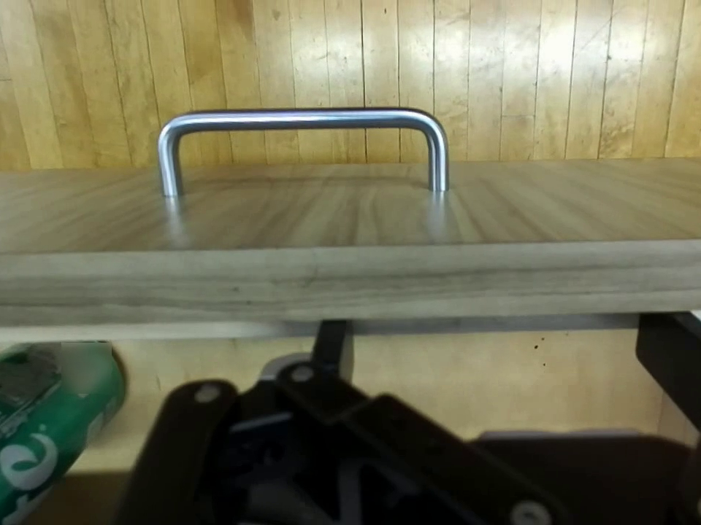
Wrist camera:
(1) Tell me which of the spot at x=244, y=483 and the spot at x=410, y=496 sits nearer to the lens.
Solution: the spot at x=410, y=496
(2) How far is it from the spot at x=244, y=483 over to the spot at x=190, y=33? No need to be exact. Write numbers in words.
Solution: ninety centimetres
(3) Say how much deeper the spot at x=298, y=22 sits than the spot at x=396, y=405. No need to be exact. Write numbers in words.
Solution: seventy-seven centimetres
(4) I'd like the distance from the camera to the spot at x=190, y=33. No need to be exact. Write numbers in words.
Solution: eighty-eight centimetres
